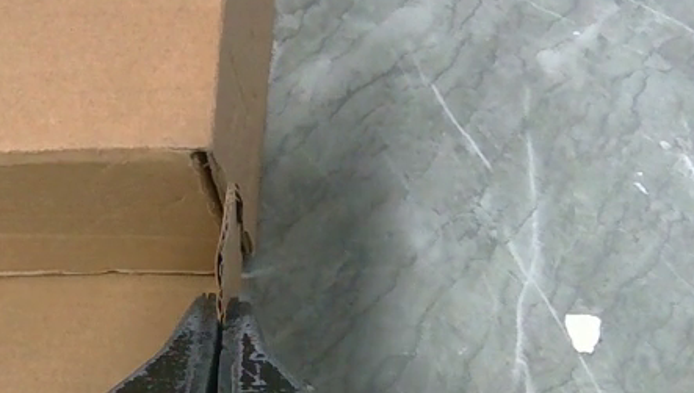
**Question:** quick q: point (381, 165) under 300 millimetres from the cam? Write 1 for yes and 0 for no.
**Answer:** 1

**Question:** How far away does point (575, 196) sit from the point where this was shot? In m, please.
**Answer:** 0.191 metres

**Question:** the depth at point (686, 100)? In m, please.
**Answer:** 0.204 metres

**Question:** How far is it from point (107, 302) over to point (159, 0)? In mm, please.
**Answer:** 77 millimetres

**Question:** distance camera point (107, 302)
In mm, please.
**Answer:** 166 millimetres

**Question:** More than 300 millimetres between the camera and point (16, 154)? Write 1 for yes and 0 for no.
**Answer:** 0

